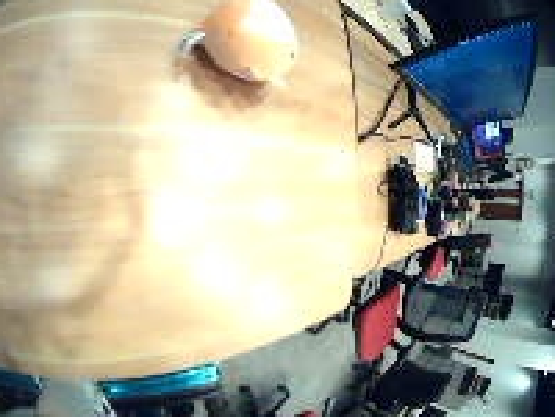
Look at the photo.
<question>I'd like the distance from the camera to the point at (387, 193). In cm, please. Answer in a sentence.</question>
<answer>The point at (387, 193) appears at a camera distance of 57.5 cm.</answer>
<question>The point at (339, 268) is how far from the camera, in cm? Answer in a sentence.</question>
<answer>By my estimate, the point at (339, 268) is 40.0 cm from the camera.</answer>
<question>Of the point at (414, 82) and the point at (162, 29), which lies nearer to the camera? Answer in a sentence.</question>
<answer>For the point at (414, 82) versus the point at (162, 29), closer to the camera is the point at (162, 29).</answer>
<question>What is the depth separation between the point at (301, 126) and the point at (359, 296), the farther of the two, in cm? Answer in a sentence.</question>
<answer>The depth of the point at (359, 296) exceeds that of the point at (301, 126) by 92.2 cm.</answer>
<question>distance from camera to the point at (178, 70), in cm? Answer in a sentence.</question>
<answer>By my estimate, the point at (178, 70) is 20.8 cm from the camera.</answer>
